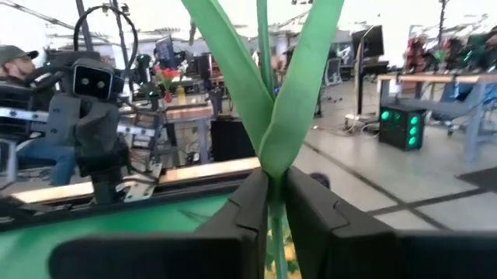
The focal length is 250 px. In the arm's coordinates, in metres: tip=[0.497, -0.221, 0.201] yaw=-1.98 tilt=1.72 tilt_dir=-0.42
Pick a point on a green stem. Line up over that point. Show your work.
Green stem: pixel (266, 68)
Where the gripper would land: (270, 181)
Error right in the picture ≈ -0.001 m
Error up in the picture ≈ 0.002 m
Picture right, in the arm's axes = (cos(yaw), sin(yaw)) = (cos(-1.98), sin(-1.98)) = (-0.398, -0.917)
Picture up, in the arm's axes = (-sin(yaw), cos(yaw)) = (0.917, -0.398)
Move = error right * picture right + error up * picture up = -0.001 * (-0.398, -0.917) + 0.002 * (0.917, -0.398) = (0.002, 0.000) m
Goal = tip + move = (0.497, -0.221) + (0.002, 0.000) = (0.499, -0.221) m
Distance to move = sqrt(0.002^2 + 0.000^2) = 0.002 m
Lined up before moving (within 0.02 m)? 0.002 < 0.02, so yes
